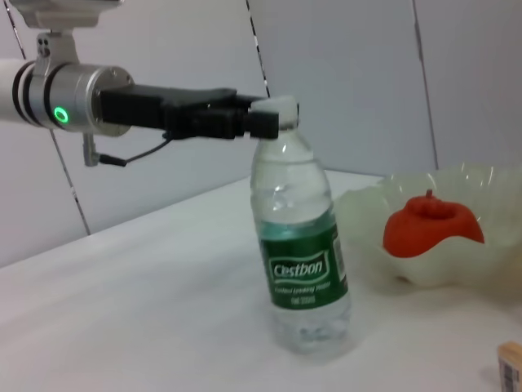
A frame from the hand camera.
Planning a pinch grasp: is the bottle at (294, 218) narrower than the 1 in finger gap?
no
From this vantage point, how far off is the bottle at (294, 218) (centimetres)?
32.7 cm
